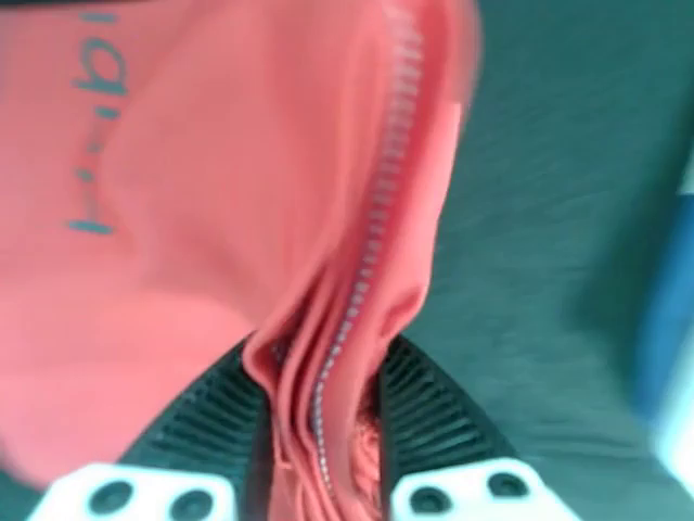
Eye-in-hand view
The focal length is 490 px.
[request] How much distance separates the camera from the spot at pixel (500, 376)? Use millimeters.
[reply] 180
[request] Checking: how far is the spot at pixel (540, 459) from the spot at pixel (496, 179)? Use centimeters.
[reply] 11.2
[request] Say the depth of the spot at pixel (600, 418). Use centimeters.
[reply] 18.5
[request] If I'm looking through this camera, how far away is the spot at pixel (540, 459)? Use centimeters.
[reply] 19.1
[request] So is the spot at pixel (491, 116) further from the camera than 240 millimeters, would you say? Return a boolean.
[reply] False
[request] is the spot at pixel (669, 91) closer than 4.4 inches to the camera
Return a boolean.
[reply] False
